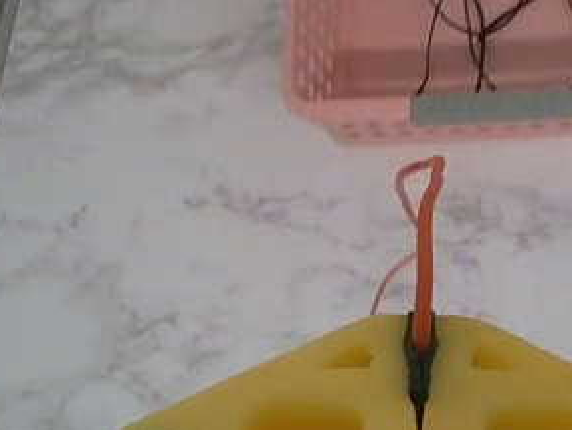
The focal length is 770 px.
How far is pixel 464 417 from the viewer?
70 mm

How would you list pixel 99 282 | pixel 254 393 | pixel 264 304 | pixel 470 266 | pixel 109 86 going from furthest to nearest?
pixel 109 86, pixel 99 282, pixel 264 304, pixel 470 266, pixel 254 393

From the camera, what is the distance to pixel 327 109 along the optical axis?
0.380m

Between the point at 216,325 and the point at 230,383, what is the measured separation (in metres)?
0.381

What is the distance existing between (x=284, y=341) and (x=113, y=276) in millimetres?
113

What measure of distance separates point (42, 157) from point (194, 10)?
0.440ft

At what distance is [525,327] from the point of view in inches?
15.94

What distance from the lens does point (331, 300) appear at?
44.0cm

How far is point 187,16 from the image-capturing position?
0.517 metres

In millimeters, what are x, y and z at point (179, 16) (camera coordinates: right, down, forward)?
(-70, -132, 519)

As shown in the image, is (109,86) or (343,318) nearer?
(343,318)

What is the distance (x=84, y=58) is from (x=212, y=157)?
0.122m

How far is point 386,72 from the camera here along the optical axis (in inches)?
18.13

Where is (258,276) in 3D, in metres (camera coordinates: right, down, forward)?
(-0.014, 0.034, 0.456)

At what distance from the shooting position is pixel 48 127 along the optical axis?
1.721ft

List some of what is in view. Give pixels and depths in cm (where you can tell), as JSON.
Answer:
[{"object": "red-orange cable", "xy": [422, 244]}, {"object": "pink basket", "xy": [477, 106], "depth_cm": 35.7}]

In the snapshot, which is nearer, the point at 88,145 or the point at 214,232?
the point at 214,232

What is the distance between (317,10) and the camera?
1.431 ft
